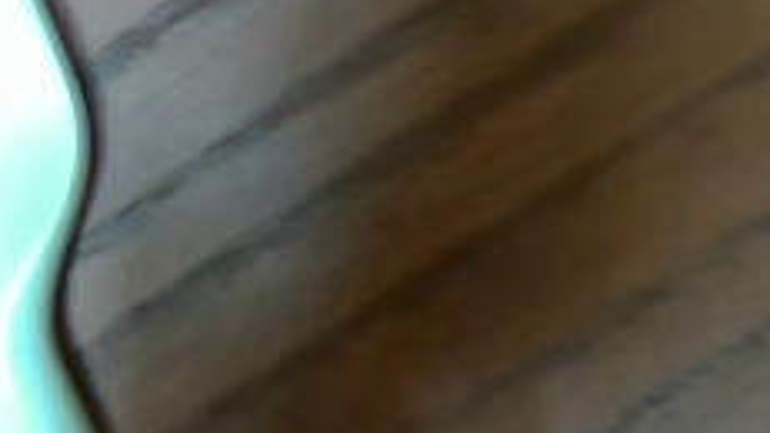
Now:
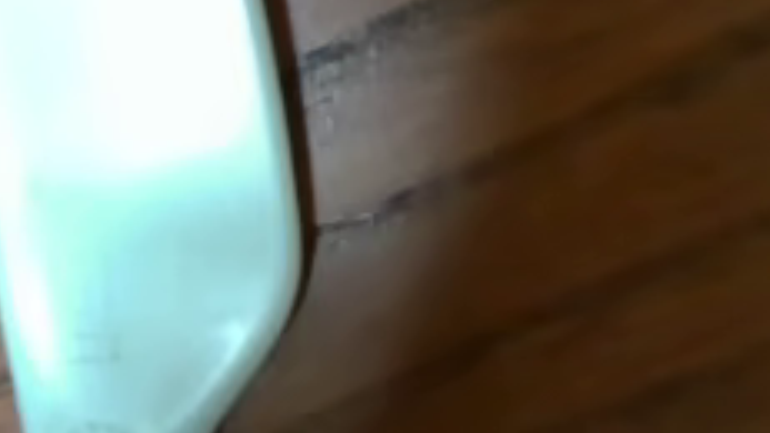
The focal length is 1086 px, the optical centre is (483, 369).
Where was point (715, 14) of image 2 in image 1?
[432, 237]
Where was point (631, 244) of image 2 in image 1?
[405, 410]
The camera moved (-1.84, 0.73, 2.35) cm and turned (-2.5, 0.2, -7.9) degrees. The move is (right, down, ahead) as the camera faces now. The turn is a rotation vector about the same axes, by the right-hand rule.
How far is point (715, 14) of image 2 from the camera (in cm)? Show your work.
In image 1: (432, 237)
Lens distortion: small
With the camera's turn undone = (432, 237) rotated by (2.5, -0.2, 7.9) degrees = (450, 183)
Disparity in x = 450 - 715 = -265 px
Pixels from centre = 450 - 483 = -33 px
Depth = (focal length · move right - pixels from centre · move ahead) / disparity = (1086 · (-1.84) - (-33) · 2.35) / (-265) = (-1998.24 - (-77.55)) / (-265) = -1920.69 / (-265) = 7.2 cm
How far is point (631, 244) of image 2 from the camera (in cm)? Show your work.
In image 1: (405, 410)
Lens distortion: small
With the camera's turn undone = (405, 410) rotated by (2.5, -0.2, 7.9) degrees = (400, 351)
Disparity in x = 400 - 631 = -231 px
Pixels from centre = 400 - 483 = -83 px
Depth = (focal length · move right - pixels from centre · move ahead) / disparity = (1086 · (-1.84) - (-83) · 2.35) / (-231) = (-1998.24 - (-195.05)) / (-231) = -1803.19 / (-231) = 7.8 cm
